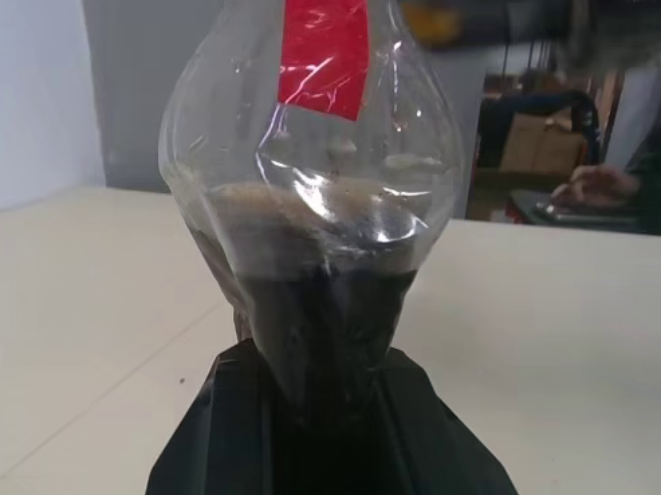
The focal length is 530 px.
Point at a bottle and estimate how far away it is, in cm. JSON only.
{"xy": [311, 239], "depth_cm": 6.2}
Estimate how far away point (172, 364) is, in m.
0.315
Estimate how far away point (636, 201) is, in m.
0.935
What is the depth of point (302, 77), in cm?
6.7
